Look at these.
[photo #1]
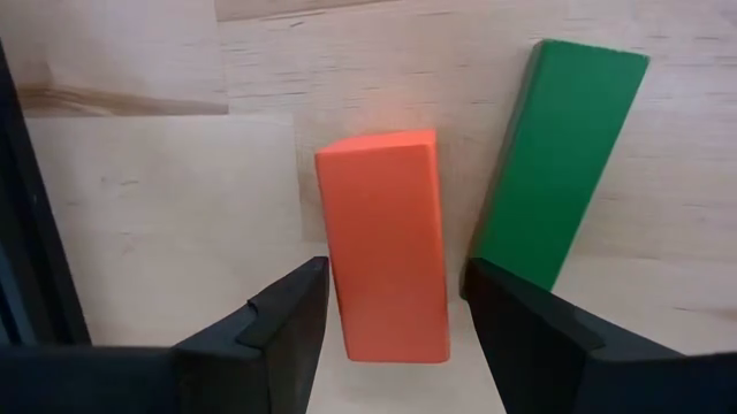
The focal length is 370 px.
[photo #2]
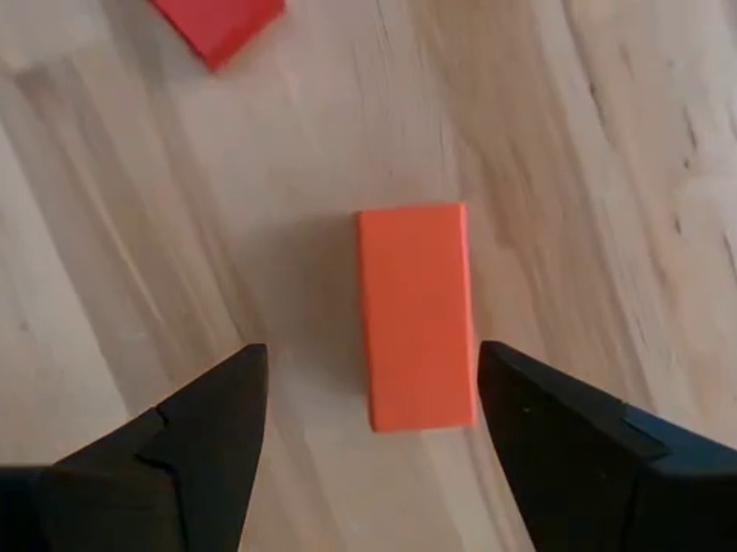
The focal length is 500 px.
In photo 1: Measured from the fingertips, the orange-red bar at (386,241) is 1.0 inches away.
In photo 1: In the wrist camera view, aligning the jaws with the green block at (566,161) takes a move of 1.6 inches to the right and 1.4 inches up.
